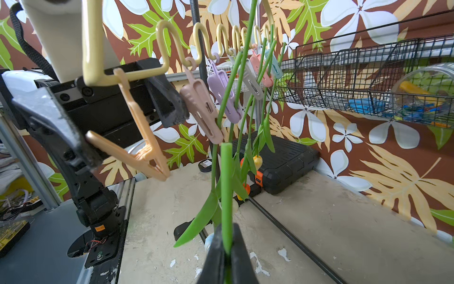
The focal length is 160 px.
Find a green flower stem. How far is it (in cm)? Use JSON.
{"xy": [226, 147], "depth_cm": 7.2}
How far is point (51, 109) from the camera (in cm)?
10.4
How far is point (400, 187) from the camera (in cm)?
44.0
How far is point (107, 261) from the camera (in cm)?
41.8
